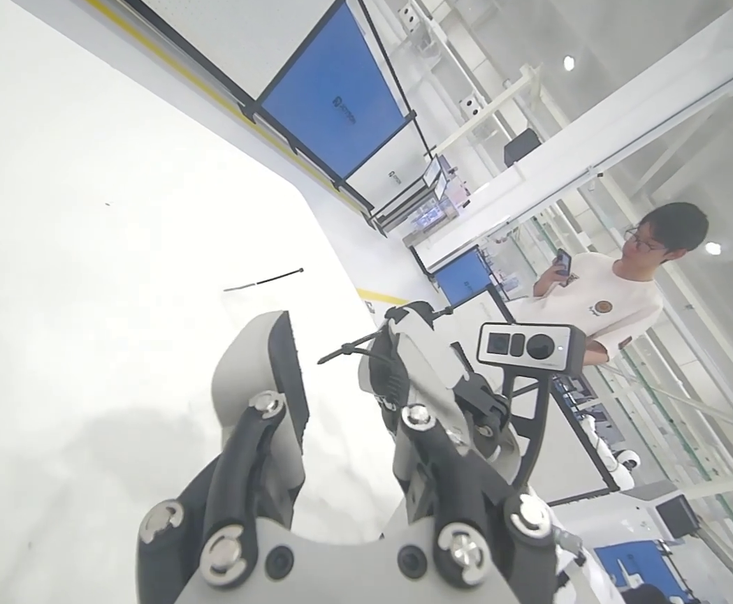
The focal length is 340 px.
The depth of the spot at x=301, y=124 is 253.1 cm.
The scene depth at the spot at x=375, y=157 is 334.7 cm.
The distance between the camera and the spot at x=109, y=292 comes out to 21.2 cm.
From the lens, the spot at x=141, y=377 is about 19.6 cm away.
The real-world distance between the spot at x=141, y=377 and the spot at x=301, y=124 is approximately 273.6 cm.
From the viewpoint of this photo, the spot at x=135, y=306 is 22.2 cm away.
